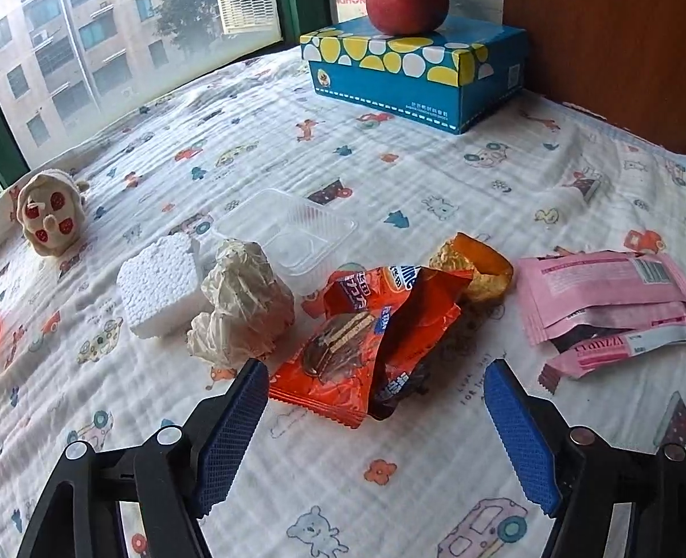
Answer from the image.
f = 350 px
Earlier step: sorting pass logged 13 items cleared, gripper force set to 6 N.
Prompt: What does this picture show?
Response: Two gripper fingers reach over a cloth-covered surface by a window, with wrappers and other small items scattered on it.

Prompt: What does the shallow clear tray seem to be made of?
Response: It seems to be made of thin transparent plastic.

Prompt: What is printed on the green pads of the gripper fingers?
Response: The pads are blue, with no visible print.

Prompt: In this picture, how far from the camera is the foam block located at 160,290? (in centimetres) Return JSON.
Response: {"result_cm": 19.9}

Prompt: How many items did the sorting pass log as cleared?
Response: 13 items

